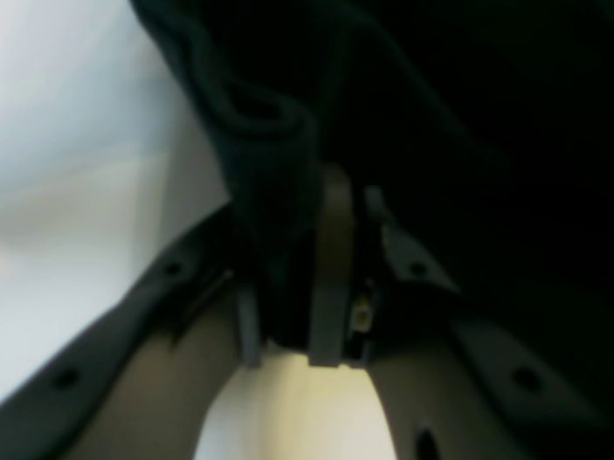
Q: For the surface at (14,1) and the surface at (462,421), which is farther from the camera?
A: the surface at (14,1)
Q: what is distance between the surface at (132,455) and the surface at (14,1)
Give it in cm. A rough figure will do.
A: 12 centimeters
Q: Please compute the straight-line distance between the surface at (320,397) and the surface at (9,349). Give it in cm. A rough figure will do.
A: 7 centimeters
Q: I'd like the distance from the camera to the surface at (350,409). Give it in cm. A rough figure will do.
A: 11 centimeters
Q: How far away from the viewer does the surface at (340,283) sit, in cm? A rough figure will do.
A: 9 centimeters
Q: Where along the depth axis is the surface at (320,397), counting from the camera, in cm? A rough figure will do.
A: 11 centimeters
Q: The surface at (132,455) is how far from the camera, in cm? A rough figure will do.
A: 6 centimeters
